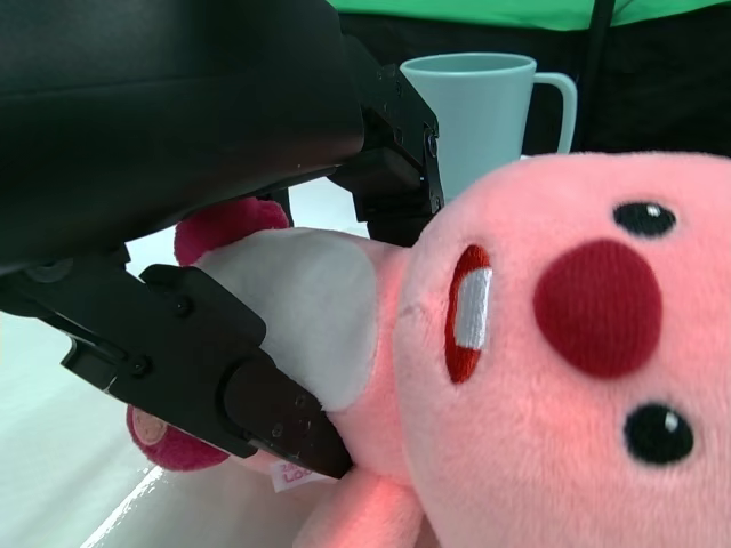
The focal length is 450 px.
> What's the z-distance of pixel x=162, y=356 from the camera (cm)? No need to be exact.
approx. 8 cm
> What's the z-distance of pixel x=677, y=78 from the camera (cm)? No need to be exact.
approx. 59 cm
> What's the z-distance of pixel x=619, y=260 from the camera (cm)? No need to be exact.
approx. 7 cm
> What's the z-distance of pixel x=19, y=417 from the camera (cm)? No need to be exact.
approx. 17 cm
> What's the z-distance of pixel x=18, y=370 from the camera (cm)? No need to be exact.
approx. 19 cm
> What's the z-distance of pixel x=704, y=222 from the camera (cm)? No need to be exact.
approx. 7 cm
